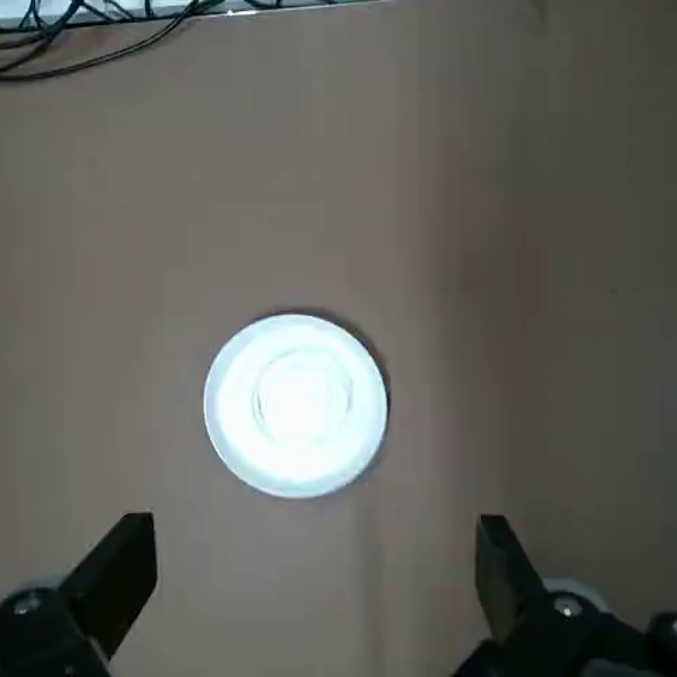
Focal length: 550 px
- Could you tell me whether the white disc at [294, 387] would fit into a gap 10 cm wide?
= No
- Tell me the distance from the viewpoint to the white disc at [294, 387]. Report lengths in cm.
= 56.5
